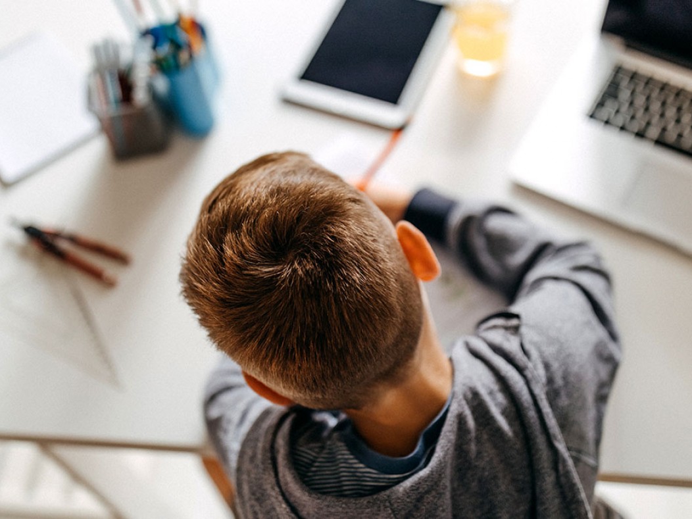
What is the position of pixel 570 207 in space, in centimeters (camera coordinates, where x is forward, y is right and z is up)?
(88, 30, 7)

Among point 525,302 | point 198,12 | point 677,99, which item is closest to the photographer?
point 525,302

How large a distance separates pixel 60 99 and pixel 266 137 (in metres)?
0.34

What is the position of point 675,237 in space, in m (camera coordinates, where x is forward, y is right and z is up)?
(0.83, 0.42, 0.03)

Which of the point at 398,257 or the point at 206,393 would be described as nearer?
the point at 398,257

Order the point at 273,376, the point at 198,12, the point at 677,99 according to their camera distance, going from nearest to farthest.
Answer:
the point at 273,376, the point at 677,99, the point at 198,12

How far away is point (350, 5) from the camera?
109 cm

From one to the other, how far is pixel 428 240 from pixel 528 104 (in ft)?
0.92

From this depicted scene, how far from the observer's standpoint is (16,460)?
1.40 meters

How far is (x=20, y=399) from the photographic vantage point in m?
0.82

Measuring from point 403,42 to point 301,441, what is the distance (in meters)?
0.66

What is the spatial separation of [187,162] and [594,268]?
1.92 ft

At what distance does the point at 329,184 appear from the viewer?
58 cm

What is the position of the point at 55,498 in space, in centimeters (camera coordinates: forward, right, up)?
(136, -59, -48)

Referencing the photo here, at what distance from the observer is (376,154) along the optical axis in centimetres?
96

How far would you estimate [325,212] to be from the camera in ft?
1.81

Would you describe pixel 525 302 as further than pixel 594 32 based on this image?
No

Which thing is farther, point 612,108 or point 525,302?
point 612,108

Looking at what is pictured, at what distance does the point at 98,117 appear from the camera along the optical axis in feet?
3.03

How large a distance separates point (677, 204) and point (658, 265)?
87 millimetres

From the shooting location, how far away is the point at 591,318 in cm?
75

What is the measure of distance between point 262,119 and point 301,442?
1.76 ft

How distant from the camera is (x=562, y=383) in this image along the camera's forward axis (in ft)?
2.23
